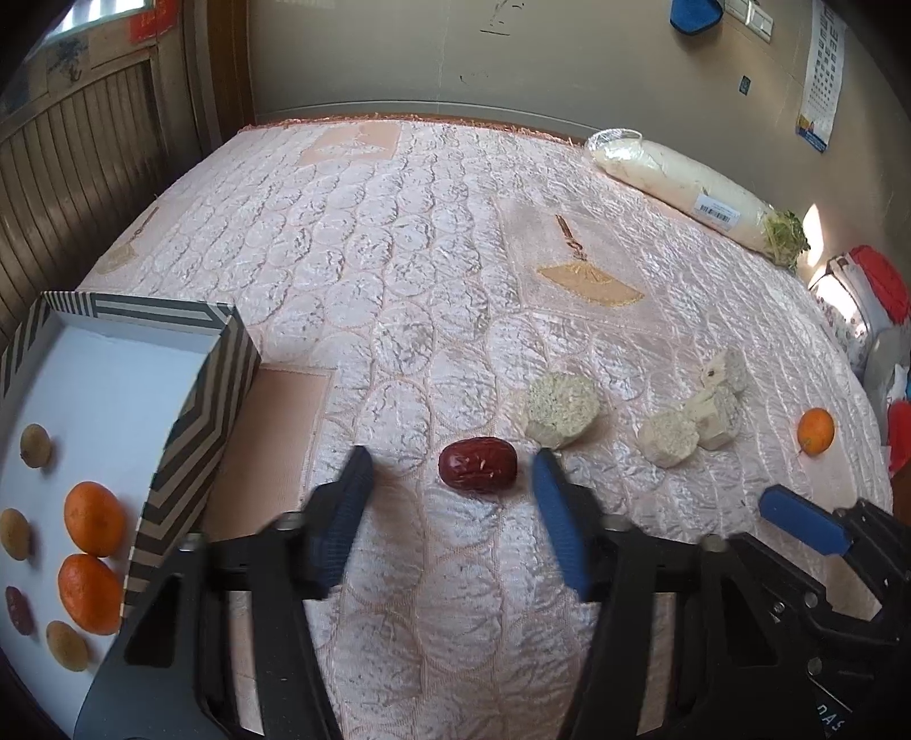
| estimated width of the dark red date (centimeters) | 2.8 |
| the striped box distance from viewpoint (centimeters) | 9.6 |
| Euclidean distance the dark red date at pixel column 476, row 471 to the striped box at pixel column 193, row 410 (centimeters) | 10.1 |
